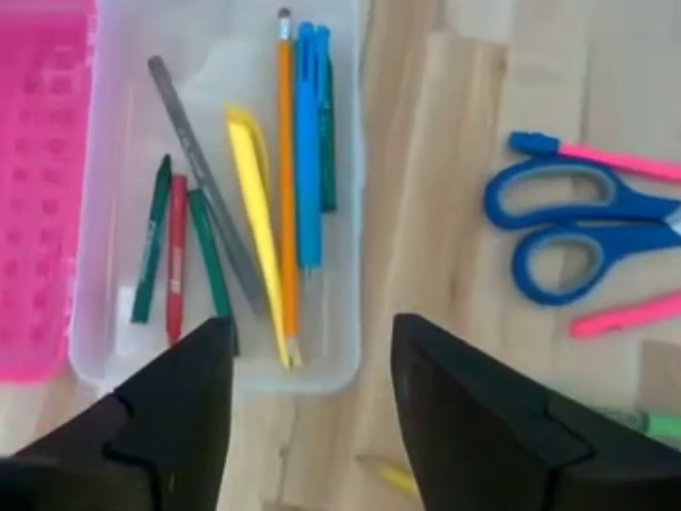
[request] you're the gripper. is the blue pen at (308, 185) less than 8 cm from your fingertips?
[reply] No.
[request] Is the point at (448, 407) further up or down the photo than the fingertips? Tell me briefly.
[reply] The point at (448, 407) is further down in the photo.
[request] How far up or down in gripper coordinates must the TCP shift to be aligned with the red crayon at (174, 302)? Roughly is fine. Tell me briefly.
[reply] It's 8 cm down in the gripper's frame.
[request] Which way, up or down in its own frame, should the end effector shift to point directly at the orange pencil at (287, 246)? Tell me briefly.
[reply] Move the gripper down.
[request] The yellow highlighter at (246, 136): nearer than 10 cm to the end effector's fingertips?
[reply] No.
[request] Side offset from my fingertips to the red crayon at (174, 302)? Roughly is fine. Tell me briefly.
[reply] 5 cm to the left, more or less.
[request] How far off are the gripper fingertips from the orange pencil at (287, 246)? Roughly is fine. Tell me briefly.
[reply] My estimate: 20 cm.
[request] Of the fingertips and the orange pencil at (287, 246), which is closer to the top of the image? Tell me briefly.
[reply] The orange pencil at (287, 246) is nearer the top of the image than the fingertips.
